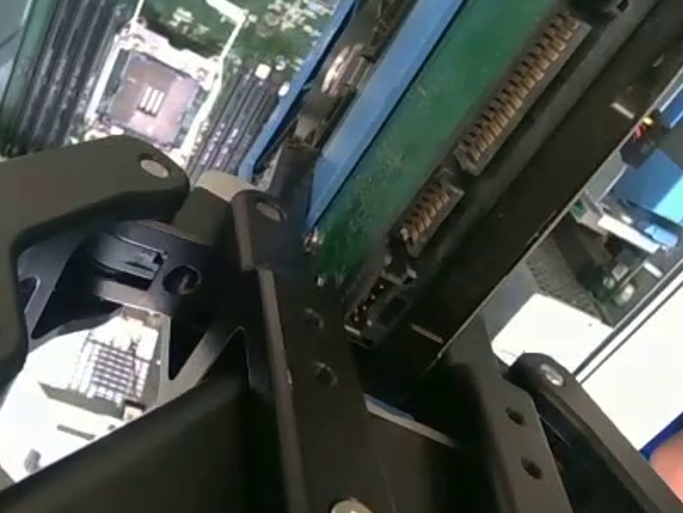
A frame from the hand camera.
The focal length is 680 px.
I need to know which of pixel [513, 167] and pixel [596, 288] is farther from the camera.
pixel [596, 288]
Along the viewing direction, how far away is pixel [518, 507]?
8.2 cm
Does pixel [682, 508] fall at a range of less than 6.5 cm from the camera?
no
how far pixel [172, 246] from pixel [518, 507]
6.1 cm
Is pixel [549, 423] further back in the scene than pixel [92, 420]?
no
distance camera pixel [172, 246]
10.5 cm
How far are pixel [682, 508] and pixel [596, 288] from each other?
35.9 cm
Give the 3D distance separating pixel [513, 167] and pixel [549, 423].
4.6 cm
